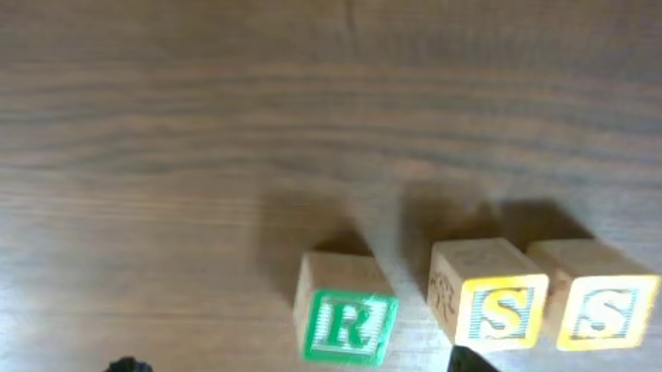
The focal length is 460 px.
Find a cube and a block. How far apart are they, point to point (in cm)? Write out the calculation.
Cube: at (486, 281), depth ≈ 15.4 cm
Block: at (606, 288), depth ≈ 15.8 cm
Gap in the image plane ≈ 4.4 cm
Depth gap = 15.8 - 15.4 = 0.4 cm
Total distance = sqrt(gap in the image plane^2 + depth gap^2) = sqrt(4.4^2 + 0.4^2) = 4.4 cm
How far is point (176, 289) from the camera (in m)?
0.185
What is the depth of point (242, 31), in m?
0.151
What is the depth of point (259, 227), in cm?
17.7
